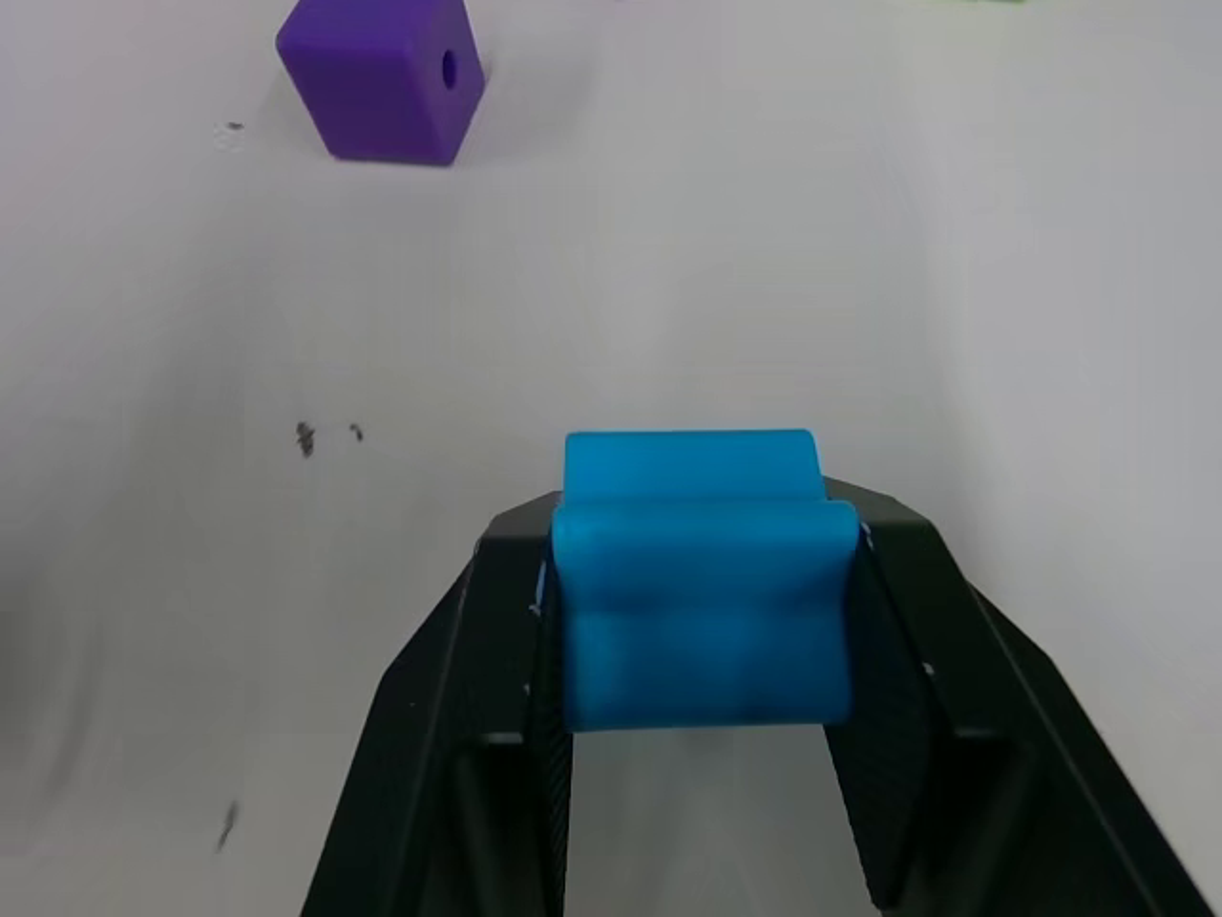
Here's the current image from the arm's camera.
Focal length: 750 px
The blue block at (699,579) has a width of 2.8 centimetres.
